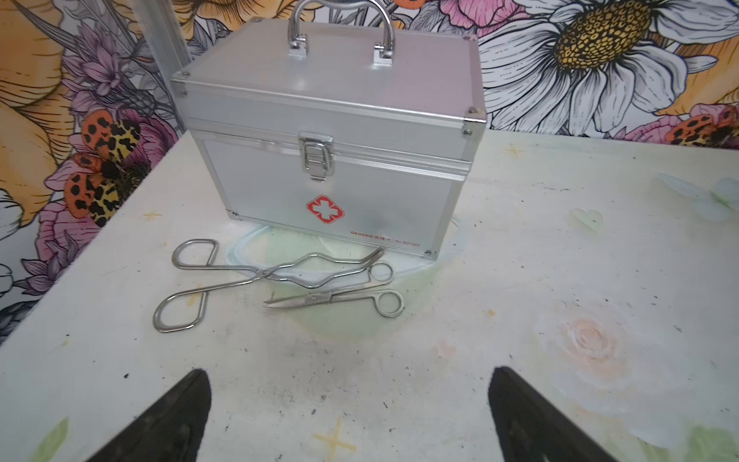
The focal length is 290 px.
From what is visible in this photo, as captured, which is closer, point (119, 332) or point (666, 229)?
point (119, 332)

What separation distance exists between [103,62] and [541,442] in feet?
1.829

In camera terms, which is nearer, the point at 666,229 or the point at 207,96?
the point at 207,96

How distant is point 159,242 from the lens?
32.2 centimetres

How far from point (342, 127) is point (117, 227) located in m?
0.311

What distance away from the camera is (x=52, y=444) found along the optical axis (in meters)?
0.207

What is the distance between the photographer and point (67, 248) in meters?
0.341

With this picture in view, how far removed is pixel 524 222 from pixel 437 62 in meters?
0.214

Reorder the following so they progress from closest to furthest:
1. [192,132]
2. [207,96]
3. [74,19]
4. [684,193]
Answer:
[207,96] → [192,132] → [74,19] → [684,193]

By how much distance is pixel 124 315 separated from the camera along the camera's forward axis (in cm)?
26.9

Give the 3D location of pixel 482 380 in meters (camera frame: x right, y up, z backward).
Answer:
(0.095, -0.119, -0.254)

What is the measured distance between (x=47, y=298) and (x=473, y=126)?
425 millimetres

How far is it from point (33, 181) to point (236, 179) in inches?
9.29

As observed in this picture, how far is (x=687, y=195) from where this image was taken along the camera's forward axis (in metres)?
0.410

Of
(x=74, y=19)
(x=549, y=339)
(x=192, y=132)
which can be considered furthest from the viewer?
(x=74, y=19)

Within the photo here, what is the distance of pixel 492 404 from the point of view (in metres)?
0.103

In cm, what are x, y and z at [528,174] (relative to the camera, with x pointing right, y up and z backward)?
(22.4, 7.5, -42.1)

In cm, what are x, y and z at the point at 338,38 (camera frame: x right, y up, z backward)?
(-3.2, 18.3, -28.7)

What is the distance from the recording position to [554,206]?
15.20 inches

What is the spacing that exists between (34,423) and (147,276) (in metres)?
0.128

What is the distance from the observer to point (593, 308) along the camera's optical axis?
0.301 meters

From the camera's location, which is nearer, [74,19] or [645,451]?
[645,451]

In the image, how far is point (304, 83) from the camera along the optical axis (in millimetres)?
228
